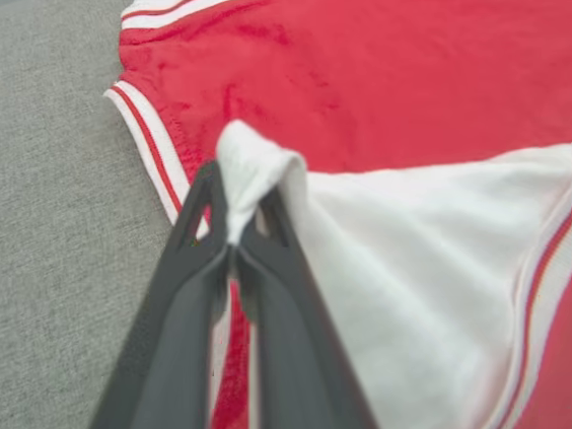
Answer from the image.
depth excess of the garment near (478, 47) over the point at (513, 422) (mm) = 80
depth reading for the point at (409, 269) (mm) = 169
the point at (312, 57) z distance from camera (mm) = 233
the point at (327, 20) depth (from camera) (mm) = 247
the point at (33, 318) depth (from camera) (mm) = 174
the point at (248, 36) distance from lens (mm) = 246
